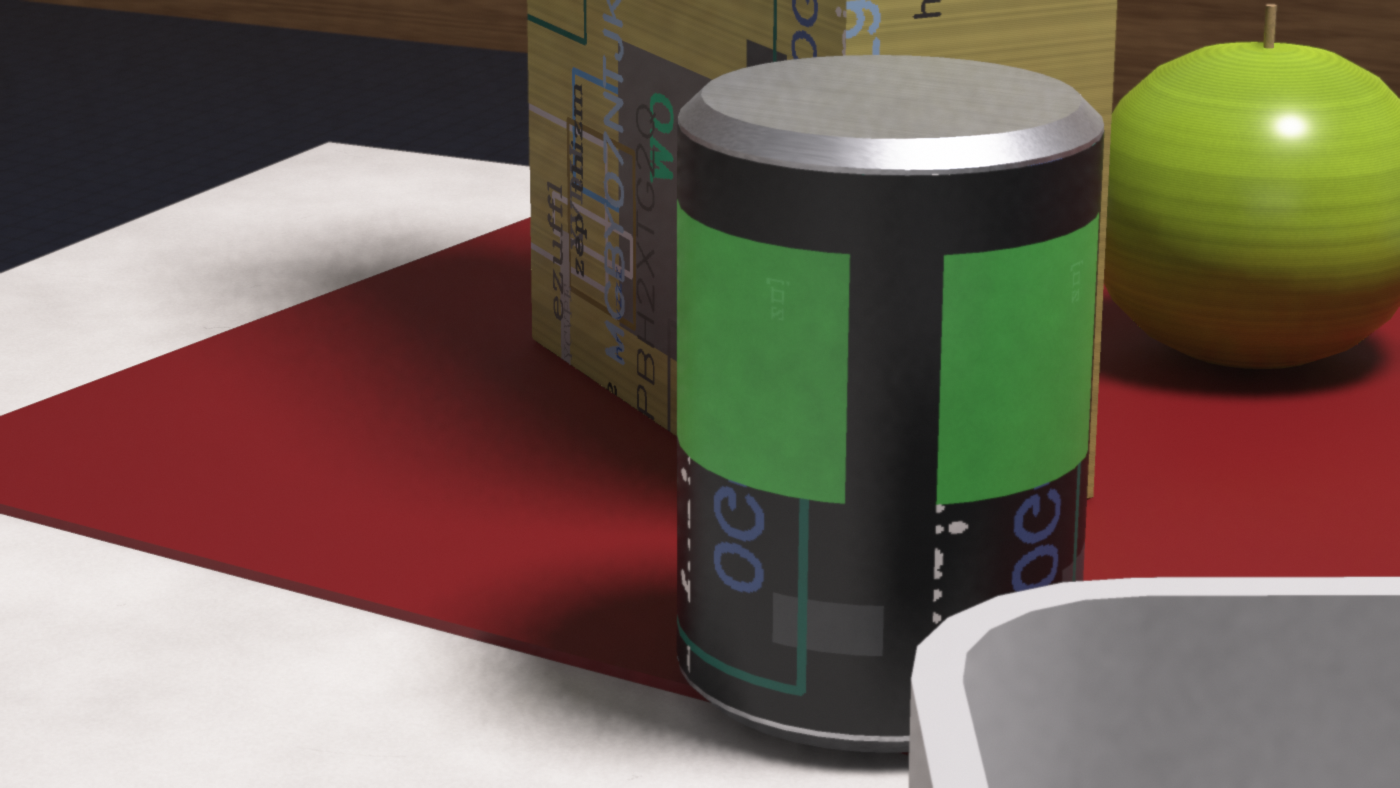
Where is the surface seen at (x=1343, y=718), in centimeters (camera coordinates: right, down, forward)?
(10.0, 5.0, 46.3)

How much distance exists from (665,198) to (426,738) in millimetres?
175

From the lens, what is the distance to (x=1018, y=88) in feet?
1.719

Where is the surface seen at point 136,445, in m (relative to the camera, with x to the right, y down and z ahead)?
(-0.127, 0.012, 0.674)

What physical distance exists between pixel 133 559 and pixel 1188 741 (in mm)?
245

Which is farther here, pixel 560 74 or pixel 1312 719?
pixel 560 74

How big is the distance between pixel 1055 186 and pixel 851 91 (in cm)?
4.5

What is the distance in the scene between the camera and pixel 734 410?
1.676 feet

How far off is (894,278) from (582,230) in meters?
0.229

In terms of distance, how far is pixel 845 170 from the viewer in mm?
487

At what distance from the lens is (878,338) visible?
49.5 centimetres

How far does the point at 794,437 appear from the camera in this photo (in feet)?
1.654

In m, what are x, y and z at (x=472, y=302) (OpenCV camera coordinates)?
(-0.060, -0.024, 0.781)

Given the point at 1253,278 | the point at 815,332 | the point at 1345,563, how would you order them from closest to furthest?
the point at 815,332 → the point at 1345,563 → the point at 1253,278

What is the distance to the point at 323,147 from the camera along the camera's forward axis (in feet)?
3.123

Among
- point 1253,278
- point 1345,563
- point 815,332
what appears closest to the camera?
point 815,332

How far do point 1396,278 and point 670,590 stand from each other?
0.212m

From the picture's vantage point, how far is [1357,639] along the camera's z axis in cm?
45.8

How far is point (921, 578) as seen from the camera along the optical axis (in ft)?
1.668

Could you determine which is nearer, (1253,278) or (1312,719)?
(1312,719)

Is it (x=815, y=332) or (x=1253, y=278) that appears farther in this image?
(x=1253, y=278)

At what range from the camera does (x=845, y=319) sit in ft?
1.622

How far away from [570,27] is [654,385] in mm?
88
